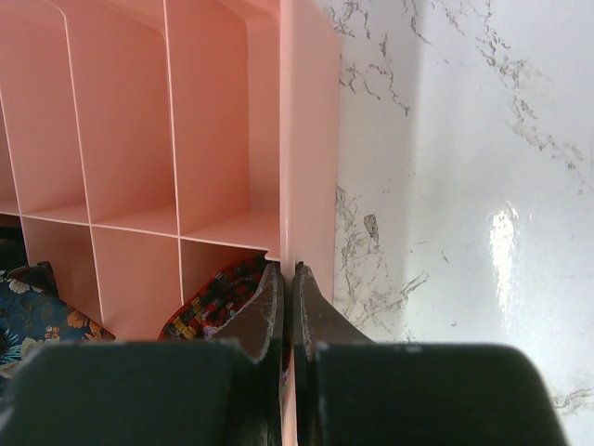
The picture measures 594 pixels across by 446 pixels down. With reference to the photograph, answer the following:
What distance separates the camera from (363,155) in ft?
0.638

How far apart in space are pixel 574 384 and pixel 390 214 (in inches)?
4.79

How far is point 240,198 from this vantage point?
212 mm

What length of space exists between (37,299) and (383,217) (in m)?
0.193

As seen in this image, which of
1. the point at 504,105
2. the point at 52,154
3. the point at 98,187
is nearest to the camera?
the point at 504,105

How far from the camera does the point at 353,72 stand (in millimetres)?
188

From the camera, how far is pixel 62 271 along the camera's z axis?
233 mm

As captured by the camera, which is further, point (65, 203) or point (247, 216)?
point (65, 203)

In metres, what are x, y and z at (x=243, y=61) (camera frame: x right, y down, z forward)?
(-0.029, -0.090, 0.201)

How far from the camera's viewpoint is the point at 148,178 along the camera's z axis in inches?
8.58

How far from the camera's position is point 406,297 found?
0.201 metres

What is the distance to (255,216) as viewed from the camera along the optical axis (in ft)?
0.688

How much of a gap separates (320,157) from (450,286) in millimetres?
98

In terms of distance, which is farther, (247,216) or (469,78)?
(247,216)

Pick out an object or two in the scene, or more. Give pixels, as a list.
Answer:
- blue flower tie (37, 321)
- red check tie (218, 297)

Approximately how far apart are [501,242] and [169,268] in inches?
7.46

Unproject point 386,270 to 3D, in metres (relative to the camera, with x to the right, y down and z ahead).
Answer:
(0.051, 0.026, 0.203)

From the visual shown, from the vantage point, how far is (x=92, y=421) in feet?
0.098
